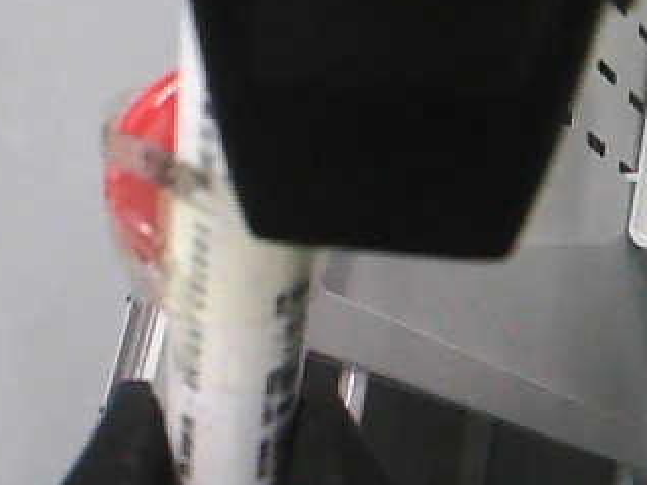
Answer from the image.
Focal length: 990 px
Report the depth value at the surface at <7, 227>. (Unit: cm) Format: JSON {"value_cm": 25.2}
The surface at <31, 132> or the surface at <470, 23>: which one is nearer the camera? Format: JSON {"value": "surface at <470, 23>"}
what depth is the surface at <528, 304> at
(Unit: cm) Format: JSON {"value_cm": 45.1}
